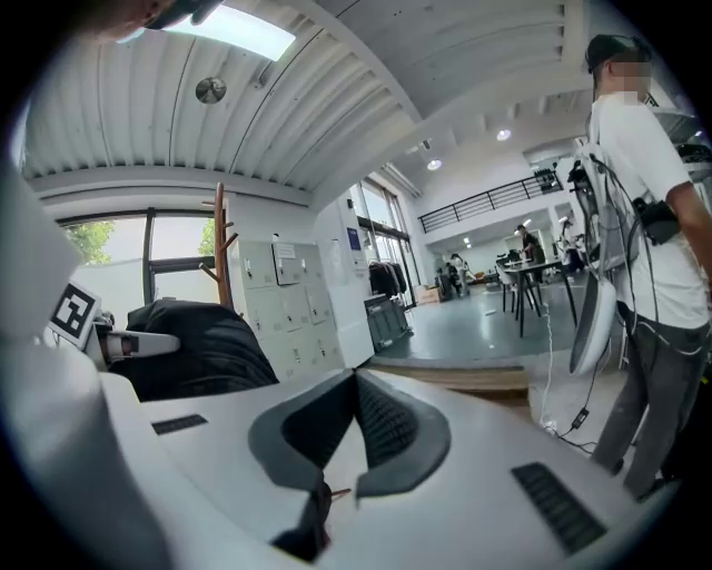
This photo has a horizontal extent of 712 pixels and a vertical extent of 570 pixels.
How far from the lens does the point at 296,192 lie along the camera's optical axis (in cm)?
223.4

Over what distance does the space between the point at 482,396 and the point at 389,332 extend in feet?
5.617

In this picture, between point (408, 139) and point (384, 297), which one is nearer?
point (408, 139)

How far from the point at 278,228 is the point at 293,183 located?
2.385ft

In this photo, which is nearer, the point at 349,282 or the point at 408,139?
the point at 408,139

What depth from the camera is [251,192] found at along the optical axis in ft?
5.682

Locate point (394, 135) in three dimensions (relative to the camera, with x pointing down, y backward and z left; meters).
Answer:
(-1.604, -1.413, -0.380)

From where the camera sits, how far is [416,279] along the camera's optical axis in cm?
586.3

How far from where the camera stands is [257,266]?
1.367 meters

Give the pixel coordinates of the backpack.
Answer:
(201,349)

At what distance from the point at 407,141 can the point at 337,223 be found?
1807mm

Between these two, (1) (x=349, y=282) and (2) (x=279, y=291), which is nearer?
(2) (x=279, y=291)

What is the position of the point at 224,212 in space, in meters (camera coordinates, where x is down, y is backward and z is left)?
(-0.949, -1.714, 1.725)

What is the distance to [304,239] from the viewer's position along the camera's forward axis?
233.7cm

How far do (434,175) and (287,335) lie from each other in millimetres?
7280

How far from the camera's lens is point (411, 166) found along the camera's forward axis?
5.525 metres

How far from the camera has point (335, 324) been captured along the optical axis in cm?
191.7

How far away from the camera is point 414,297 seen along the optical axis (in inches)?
215.04
